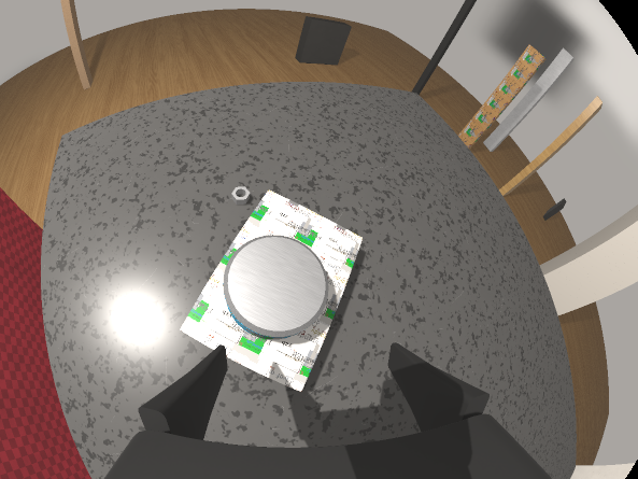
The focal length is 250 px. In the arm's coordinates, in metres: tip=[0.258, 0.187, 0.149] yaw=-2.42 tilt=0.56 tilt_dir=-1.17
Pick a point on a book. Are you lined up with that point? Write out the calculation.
Book: at (299, 348)
Spot straight below the gripper: (287, 359)
Gap right in the image ~ 0.011 m
Gap up in the image ~ 0.010 m
Image right, in the arm's axes = (cos(yaw), sin(yaw)) = (cos(-2.42), sin(-2.42)) = (-0.751, -0.661)
Image up, in the arm's axes = (-sin(yaw), cos(yaw)) = (0.661, -0.751)
Move = gap right * image right + gap up * image up = 0.011 * (-0.751, -0.661) + 0.010 * (0.661, -0.751) = (-0.002, -0.015) m
Goal = tip + move = (0.258, 0.187) + (-0.002, -0.015) = (0.256, 0.172) m
Distance to move = sqrt((-0.002)**2 + (-0.015)**2) = 0.015 m
Lined up (within 0.02 m)? 0.015 < 0.02, so yes
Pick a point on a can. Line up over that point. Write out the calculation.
Can: at (274, 286)
Spot straight below the gripper: (287, 359)
Gap right in the image ~ -0.016 m
Gap up in the image ~ 0.054 m
Image right, in the arm's axes = (cos(yaw), sin(yaw)) = (cos(-2.42), sin(-2.42)) = (-0.751, -0.661)
Image up, in the arm's axes = (-sin(yaw), cos(yaw)) = (0.661, -0.751)
Move = gap right * image right + gap up * image up = -0.016 * (-0.751, -0.661) + 0.054 * (0.661, -0.751) = (0.048, -0.030) m
Goal = tip + move = (0.258, 0.187) + (0.048, -0.030) = (0.306, 0.157) m
Distance to move = sqrt(0.048**2 + (-0.030)**2) = 0.057 m
Lined up already (within 0.02 m)? 0.057 >= 0.02, so no
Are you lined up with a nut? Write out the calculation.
Nut: at (239, 192)
Spot straight below the gripper: (287, 359)
Gap right in the image ~ -0.057 m
Gap up in the image ~ 0.188 m
Image right, in the arm's axes = (cos(yaw), sin(yaw)) = (cos(-2.42), sin(-2.42)) = (-0.751, -0.661)
Image up, in the arm's axes = (-sin(yaw), cos(yaw)) = (0.661, -0.751)
Move = gap right * image right + gap up * image up = -0.057 * (-0.751, -0.661) + 0.188 * (0.661, -0.751) = (0.167, -0.104) m
Goal = tip + move = (0.258, 0.187) + (0.167, -0.104) = (0.425, 0.083) m
Distance to move = sqrt(0.167**2 + (-0.104)**2) = 0.197 m
Lined up (within 0.02 m)? 0.197 >= 0.02, so no
